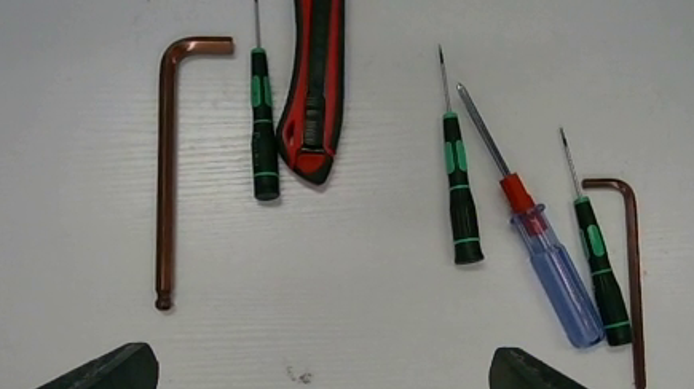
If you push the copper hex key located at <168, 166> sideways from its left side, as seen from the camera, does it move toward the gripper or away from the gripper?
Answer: Toward the gripper.
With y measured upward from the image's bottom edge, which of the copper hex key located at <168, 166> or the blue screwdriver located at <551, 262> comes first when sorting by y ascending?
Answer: The blue screwdriver.
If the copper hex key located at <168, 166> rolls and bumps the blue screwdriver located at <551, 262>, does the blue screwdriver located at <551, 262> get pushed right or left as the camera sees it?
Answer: Right.
